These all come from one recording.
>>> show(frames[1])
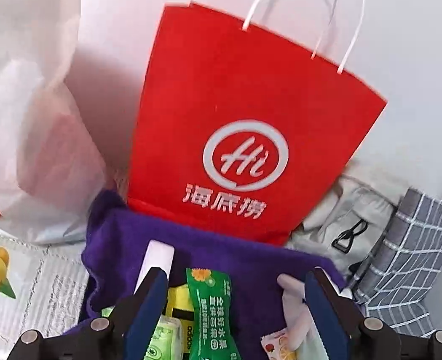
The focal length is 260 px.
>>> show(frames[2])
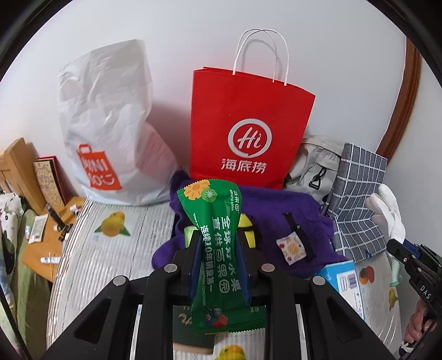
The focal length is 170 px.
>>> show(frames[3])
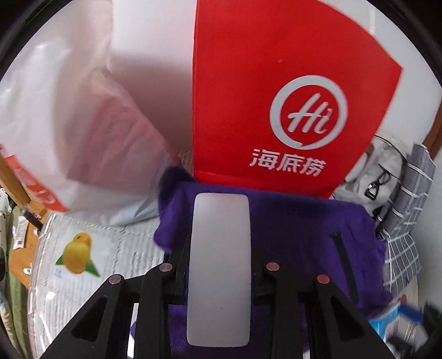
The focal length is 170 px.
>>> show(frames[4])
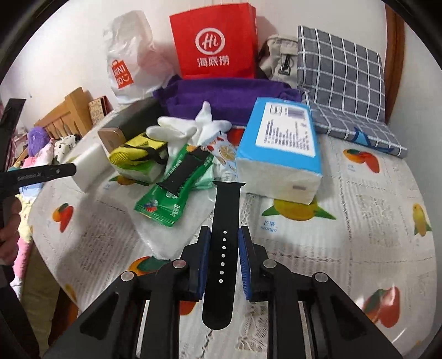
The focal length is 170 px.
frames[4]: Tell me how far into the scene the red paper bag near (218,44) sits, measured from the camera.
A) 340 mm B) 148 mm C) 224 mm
A) 340 mm
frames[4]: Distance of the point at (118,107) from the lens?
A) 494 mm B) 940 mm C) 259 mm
A) 494 mm
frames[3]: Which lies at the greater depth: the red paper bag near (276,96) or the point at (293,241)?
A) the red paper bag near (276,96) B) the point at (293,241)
B) the point at (293,241)
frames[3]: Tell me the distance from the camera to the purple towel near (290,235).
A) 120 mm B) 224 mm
B) 224 mm
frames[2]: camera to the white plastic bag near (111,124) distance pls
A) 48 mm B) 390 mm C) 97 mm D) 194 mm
D) 194 mm
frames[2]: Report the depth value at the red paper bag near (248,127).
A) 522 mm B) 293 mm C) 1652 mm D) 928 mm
B) 293 mm
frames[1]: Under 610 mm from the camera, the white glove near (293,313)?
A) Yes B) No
A) Yes
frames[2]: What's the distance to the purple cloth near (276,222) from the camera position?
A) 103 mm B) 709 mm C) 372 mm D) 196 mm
C) 372 mm
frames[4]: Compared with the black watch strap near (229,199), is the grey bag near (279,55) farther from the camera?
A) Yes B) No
A) Yes
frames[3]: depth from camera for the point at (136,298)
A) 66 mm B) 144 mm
A) 66 mm
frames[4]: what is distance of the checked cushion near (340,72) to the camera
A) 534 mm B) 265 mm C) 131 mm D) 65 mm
B) 265 mm
